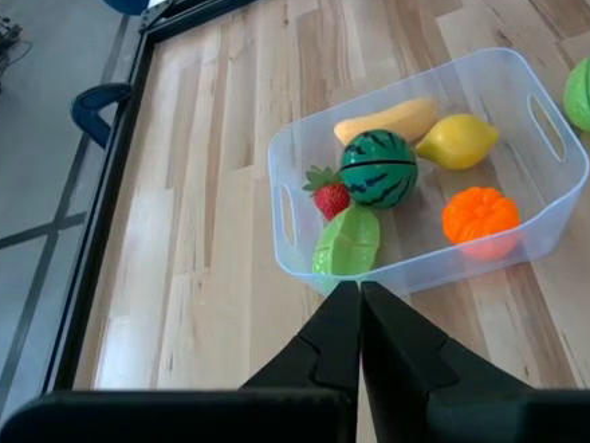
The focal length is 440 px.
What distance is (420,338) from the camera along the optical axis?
0.071 m

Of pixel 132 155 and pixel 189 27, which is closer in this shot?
pixel 132 155

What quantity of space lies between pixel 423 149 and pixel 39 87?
11.535 feet

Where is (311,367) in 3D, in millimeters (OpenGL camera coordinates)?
(2, -21, -62)

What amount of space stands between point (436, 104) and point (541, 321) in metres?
0.194

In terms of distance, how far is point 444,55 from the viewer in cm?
43.9

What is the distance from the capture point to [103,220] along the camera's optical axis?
1.715 feet

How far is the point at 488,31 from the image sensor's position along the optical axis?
16.94 inches

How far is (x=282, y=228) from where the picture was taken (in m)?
0.353

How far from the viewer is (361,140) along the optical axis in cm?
34.5

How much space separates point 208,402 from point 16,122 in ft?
11.760

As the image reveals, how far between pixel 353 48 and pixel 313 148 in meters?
0.174

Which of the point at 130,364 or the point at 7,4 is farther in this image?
the point at 7,4

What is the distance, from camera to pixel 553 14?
0.405m

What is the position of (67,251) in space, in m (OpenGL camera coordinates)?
(-1.065, -0.143, -2.111)

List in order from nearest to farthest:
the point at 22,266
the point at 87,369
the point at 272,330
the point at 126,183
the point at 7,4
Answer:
the point at 272,330 → the point at 87,369 → the point at 126,183 → the point at 22,266 → the point at 7,4

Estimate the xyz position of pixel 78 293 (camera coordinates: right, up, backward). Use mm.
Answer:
(-225, -75, -467)

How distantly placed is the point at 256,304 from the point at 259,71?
0.319 meters

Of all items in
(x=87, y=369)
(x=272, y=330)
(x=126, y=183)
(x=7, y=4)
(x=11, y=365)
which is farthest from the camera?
(x=7, y=4)

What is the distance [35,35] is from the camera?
3.703 meters

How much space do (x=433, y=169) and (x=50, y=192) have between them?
8.268 feet

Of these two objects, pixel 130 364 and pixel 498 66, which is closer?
pixel 498 66

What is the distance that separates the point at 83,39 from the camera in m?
3.289
